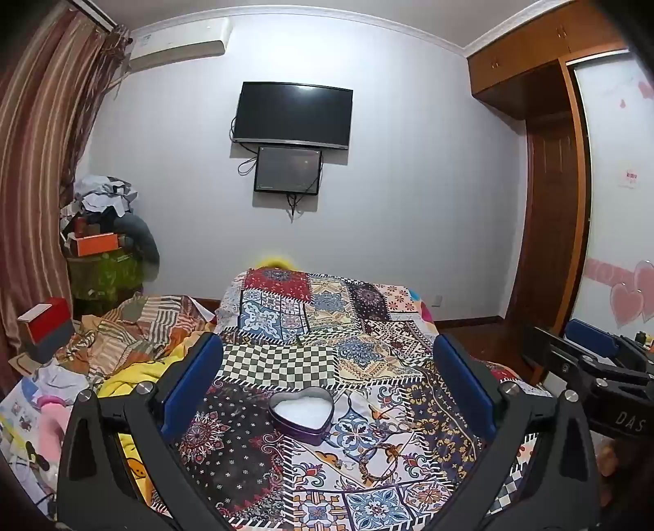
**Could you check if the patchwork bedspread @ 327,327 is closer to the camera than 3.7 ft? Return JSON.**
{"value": true}

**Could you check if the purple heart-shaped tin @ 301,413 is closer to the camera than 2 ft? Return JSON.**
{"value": true}

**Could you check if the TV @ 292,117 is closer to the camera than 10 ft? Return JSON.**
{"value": true}

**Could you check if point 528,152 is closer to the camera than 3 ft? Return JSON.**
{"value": false}

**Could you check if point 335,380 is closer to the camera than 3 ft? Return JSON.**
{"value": true}

